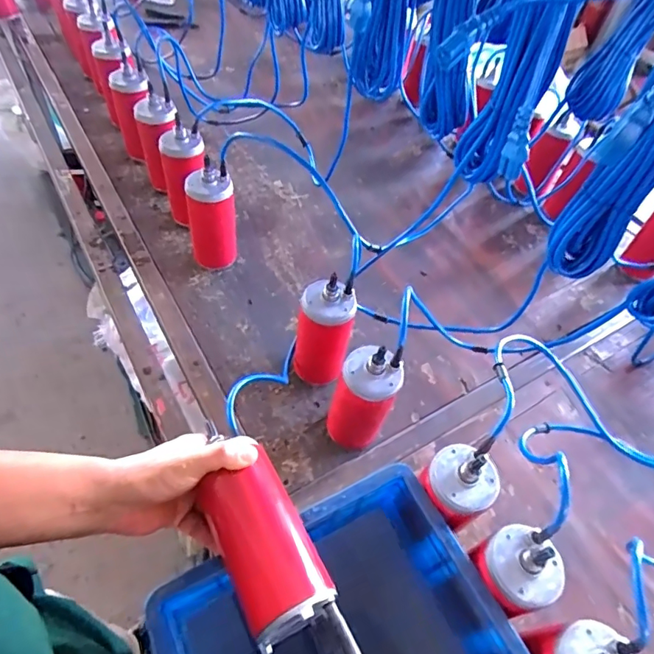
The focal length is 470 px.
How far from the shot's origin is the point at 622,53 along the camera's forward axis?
0.666m

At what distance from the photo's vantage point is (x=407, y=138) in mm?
1169

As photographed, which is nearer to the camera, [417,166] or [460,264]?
[460,264]

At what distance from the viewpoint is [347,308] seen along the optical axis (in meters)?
0.631

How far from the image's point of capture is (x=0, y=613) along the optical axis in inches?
12.09

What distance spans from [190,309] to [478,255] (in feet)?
1.901

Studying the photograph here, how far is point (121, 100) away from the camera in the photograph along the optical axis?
0.913 m

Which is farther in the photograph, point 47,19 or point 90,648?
point 47,19

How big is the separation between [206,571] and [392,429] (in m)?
0.350

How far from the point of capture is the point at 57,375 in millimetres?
1643

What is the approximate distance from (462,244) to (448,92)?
426 mm

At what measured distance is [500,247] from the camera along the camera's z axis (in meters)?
0.988

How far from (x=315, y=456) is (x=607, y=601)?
1.354 feet

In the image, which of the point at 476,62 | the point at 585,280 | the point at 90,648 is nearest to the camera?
the point at 90,648

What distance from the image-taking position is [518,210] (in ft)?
3.522

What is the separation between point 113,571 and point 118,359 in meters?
0.596

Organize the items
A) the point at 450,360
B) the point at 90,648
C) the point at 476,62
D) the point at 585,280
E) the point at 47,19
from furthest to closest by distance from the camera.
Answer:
the point at 47,19
the point at 585,280
the point at 450,360
the point at 476,62
the point at 90,648

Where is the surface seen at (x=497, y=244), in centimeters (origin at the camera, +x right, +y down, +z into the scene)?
(35.6, -17.1, 99.1)

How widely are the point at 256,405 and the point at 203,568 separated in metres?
0.285

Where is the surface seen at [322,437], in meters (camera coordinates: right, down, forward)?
(-0.006, 0.162, 0.700)

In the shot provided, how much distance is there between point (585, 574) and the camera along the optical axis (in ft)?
2.026

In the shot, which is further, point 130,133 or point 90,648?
point 130,133

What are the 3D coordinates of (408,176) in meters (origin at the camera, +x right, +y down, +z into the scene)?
(0.189, -0.349, 1.101)
